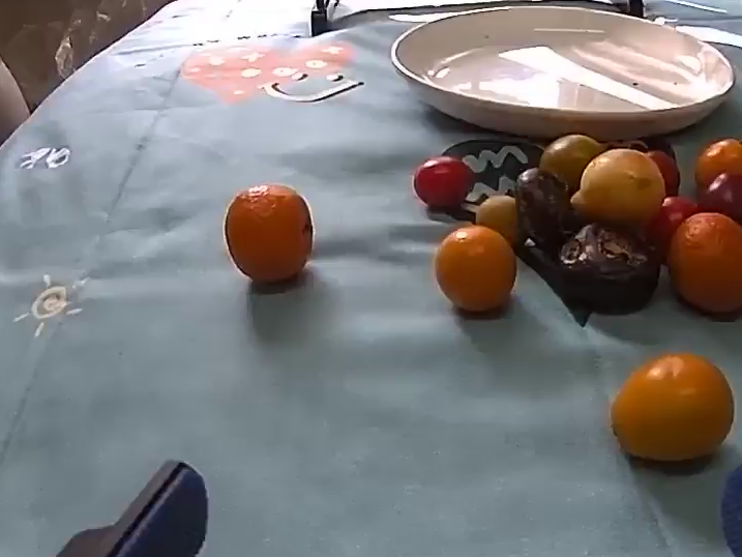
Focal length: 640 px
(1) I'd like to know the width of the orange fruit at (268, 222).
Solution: 1.6 in.
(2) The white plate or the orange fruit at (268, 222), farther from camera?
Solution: The white plate.
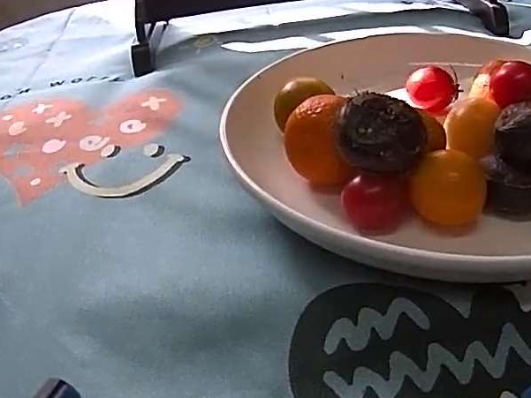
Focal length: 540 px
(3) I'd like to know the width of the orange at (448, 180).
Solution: 1.4 in.
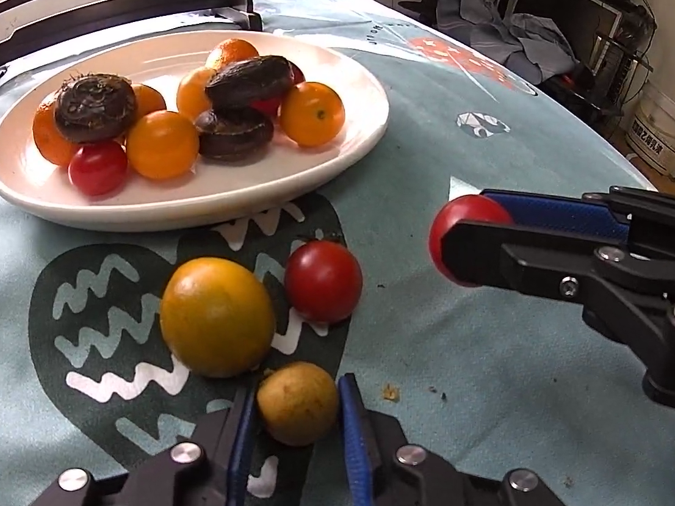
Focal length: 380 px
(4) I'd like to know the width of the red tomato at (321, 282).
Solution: 1.1 in.
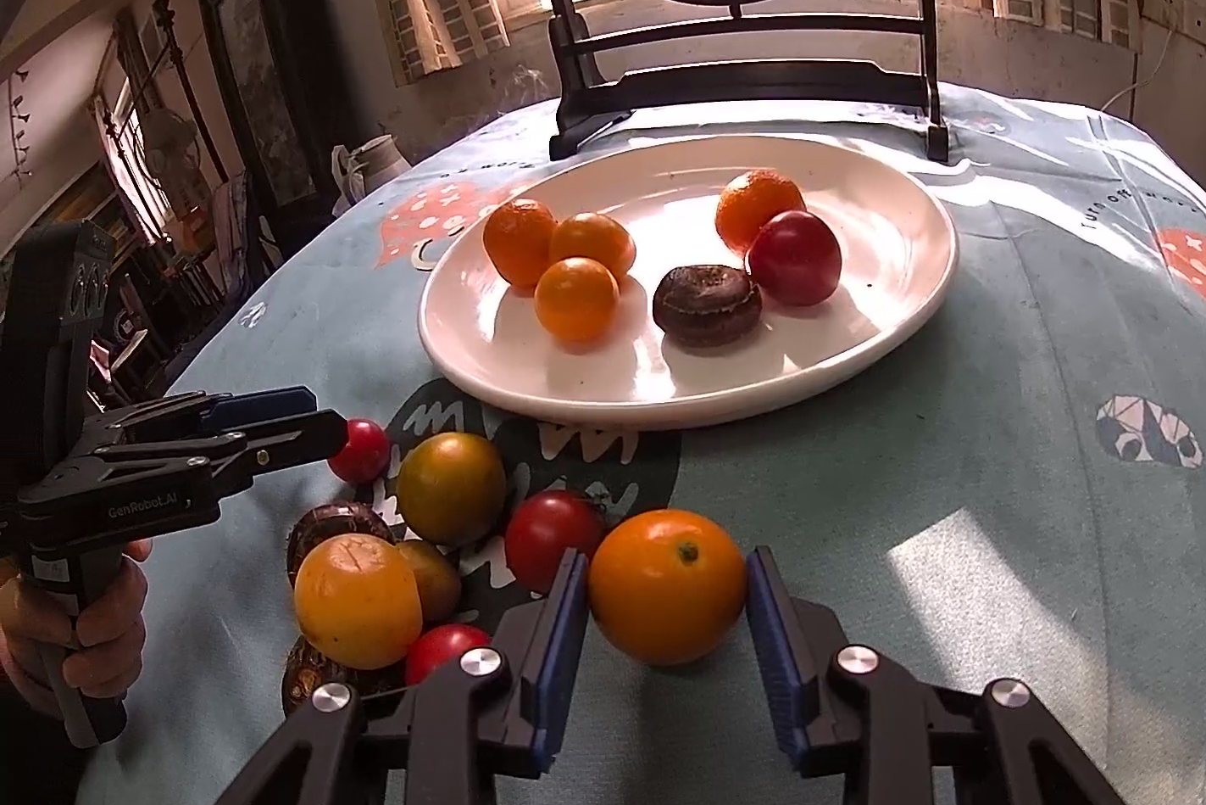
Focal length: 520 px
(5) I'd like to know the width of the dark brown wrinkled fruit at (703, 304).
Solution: 1.6 in.
